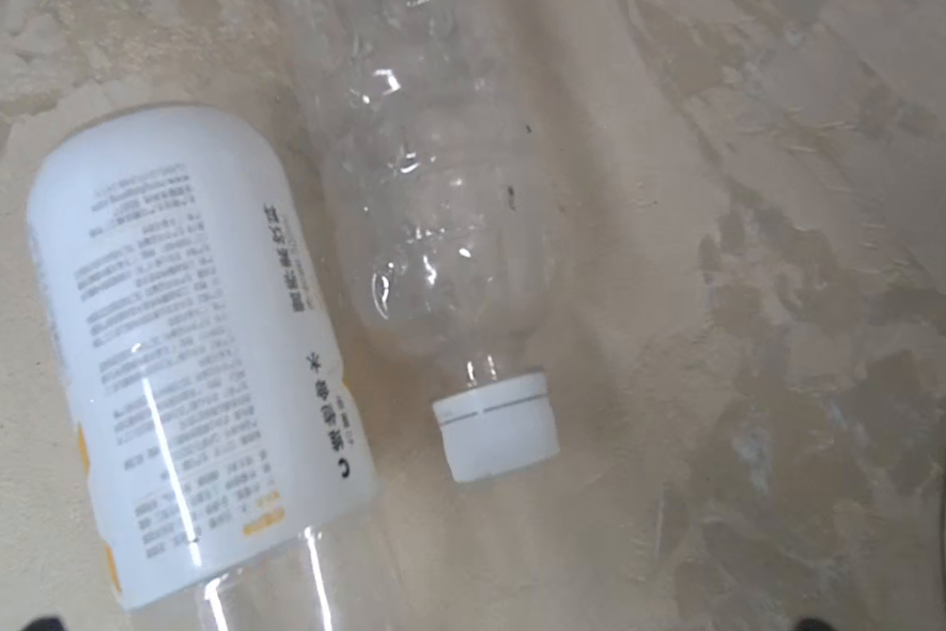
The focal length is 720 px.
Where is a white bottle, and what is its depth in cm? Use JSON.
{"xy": [230, 473], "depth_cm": 15.3}
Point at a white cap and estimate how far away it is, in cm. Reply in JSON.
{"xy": [500, 436], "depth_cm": 18.1}
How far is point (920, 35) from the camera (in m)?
0.277
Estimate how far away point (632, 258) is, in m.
0.243
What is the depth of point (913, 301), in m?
0.249
